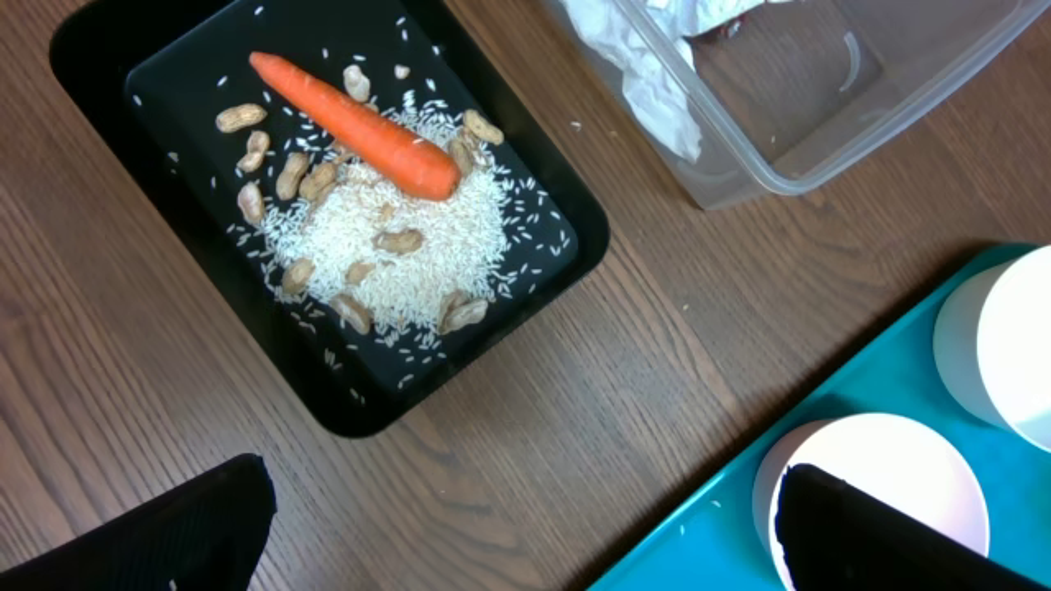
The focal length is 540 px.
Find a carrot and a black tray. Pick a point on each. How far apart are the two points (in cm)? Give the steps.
Carrot: at (411, 161), depth ~ 28.7 cm
Black tray: at (110, 66), depth ~ 30.3 cm
Offset across the image ~ 18.7 cm
Depth offset = 30.3 - 28.7 = 1.6 cm
Straight-line distance = sqrt(offset across the image**2 + depth offset**2) = sqrt(18.7**2 + 1.6**2) = 18.8 cm
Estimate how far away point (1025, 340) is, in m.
0.324
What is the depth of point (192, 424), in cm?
30.6
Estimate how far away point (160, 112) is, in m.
0.311
